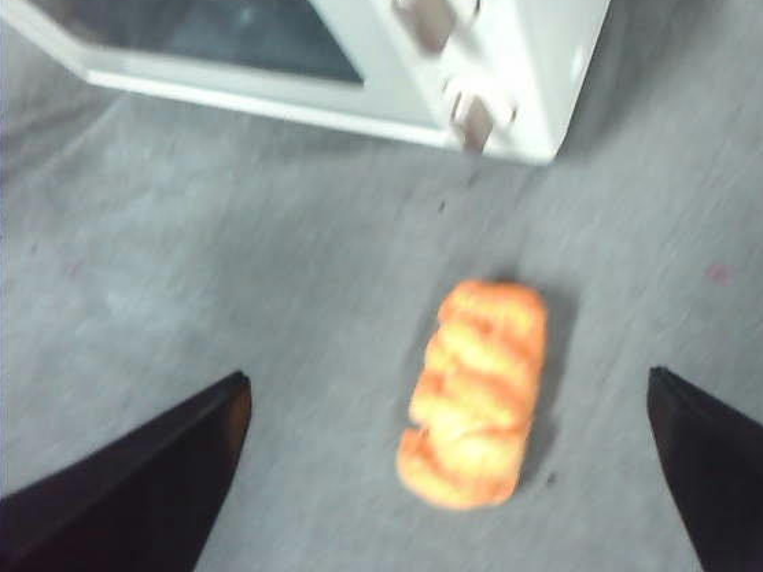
camera to the bread @ [475, 394] distance pls
(Unit: cm) No need to be exact.
=> 29 cm.
Would you mind estimating how wide the bread @ [475, 394] is in cm? No need to be exact.
=> I'd say 6 cm.
Along whichever side is longest, how long is the bread @ [475, 394] in cm? No need to be exact.
=> It measures roughly 11 cm.
